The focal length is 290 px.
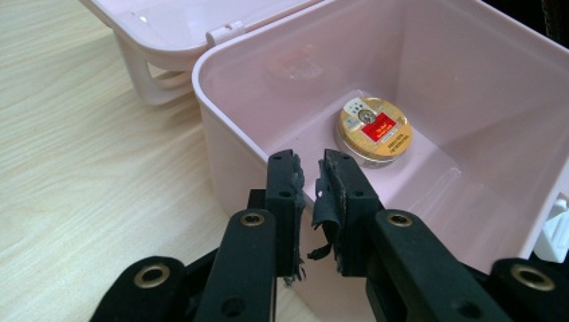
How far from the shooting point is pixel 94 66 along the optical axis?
29.1cm

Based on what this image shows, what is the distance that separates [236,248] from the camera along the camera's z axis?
6.3 centimetres

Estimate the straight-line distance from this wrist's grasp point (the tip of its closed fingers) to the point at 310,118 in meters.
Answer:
0.184

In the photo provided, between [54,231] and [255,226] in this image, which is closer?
[255,226]

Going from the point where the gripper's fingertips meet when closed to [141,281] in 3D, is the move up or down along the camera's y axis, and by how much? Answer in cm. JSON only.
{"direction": "down", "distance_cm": 1.6}

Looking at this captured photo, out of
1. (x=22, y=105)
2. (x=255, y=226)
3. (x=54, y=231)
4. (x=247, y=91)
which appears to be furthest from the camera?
(x=22, y=105)

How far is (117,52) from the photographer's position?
30.5 cm

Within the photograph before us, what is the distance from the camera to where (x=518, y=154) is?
0.234 meters

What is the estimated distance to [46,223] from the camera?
20.9 cm

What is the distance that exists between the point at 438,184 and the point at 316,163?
0.120 m

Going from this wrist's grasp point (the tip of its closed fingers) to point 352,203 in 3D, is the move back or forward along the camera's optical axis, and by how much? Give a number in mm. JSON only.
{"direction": "back", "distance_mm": 36}

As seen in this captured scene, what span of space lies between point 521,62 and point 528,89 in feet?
0.069

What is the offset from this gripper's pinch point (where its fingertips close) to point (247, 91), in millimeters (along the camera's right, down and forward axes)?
(-33, -51, 71)

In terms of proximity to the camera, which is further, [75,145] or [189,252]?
[75,145]

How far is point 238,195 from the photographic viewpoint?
18.1 cm

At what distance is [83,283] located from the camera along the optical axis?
193 millimetres

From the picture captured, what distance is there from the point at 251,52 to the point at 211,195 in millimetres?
124

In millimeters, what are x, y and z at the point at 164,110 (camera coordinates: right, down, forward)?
(-114, -48, 275)

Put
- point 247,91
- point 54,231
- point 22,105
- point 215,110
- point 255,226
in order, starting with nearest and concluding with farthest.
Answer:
point 255,226, point 215,110, point 247,91, point 54,231, point 22,105

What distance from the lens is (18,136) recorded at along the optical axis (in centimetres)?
24.0

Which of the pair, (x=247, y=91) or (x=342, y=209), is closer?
(x=342, y=209)

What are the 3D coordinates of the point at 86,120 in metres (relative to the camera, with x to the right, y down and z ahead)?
(-0.176, -0.037, 0.257)

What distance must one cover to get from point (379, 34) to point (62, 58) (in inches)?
12.11

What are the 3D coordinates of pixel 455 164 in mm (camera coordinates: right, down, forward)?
(170, 3, 288)

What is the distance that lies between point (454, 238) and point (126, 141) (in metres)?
0.296

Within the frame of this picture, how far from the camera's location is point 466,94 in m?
0.249

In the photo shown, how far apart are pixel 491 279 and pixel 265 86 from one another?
164 millimetres
